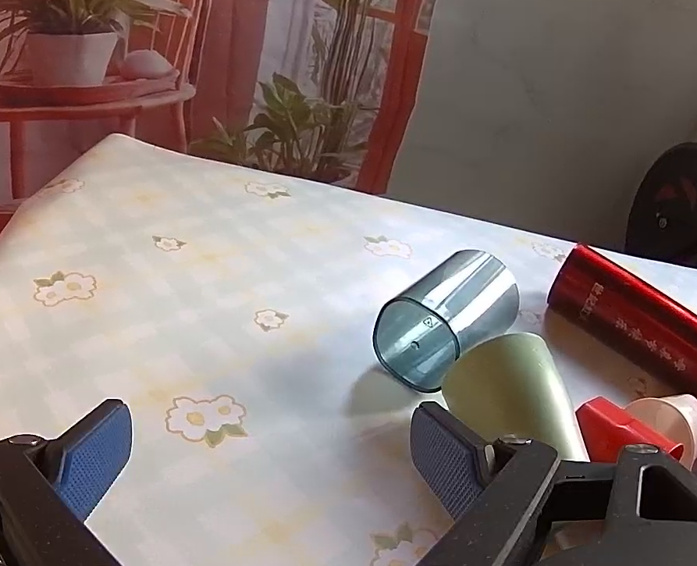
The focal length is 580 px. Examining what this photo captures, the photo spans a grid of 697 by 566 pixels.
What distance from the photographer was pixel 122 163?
54.6 centimetres

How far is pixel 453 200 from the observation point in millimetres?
1642

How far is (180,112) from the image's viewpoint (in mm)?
914

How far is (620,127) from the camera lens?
1525mm

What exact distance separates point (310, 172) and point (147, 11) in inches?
18.61

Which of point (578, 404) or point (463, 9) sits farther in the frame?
point (463, 9)

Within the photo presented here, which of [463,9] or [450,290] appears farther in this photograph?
[463,9]

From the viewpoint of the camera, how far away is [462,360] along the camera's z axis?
1.091 feet

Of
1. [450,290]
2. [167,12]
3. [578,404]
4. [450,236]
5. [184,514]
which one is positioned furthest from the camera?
[167,12]

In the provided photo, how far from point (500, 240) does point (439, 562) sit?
56.2 cm

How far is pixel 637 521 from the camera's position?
2.82 inches

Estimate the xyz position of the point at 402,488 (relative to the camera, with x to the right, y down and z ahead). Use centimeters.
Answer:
(3.2, 11.3, 31.0)

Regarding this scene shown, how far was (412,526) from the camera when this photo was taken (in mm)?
290

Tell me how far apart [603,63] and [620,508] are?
163.7 centimetres

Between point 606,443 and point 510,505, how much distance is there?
271 mm

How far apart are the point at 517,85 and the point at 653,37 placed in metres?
0.453

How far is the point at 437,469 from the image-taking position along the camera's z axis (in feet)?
0.406

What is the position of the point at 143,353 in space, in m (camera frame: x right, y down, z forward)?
(-0.125, 0.044, 0.341)

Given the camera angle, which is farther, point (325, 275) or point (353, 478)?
point (325, 275)

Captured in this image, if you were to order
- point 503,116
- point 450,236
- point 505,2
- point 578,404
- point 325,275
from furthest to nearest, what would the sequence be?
point 503,116 → point 505,2 → point 450,236 → point 325,275 → point 578,404

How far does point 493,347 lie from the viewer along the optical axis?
324 millimetres

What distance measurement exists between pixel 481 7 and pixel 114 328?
132.6 cm

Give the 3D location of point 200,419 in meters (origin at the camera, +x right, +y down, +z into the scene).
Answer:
(-0.081, 0.077, 0.313)
